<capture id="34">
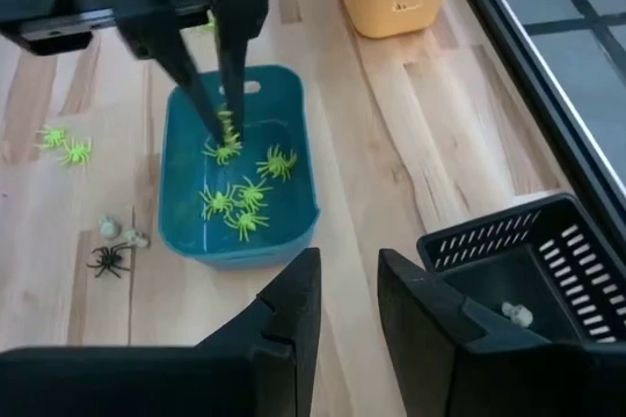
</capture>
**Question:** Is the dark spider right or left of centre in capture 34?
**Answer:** left

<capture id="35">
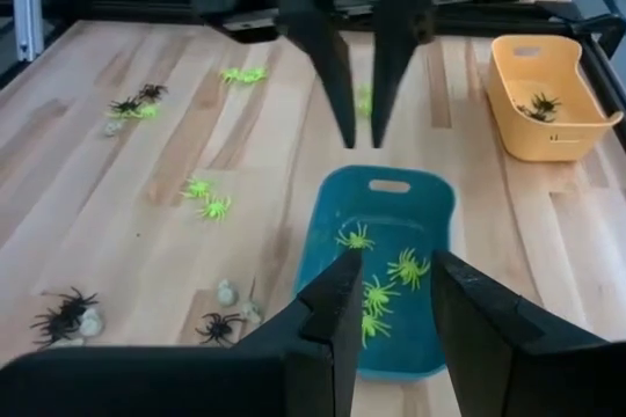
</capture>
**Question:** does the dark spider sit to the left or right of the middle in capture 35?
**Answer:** left

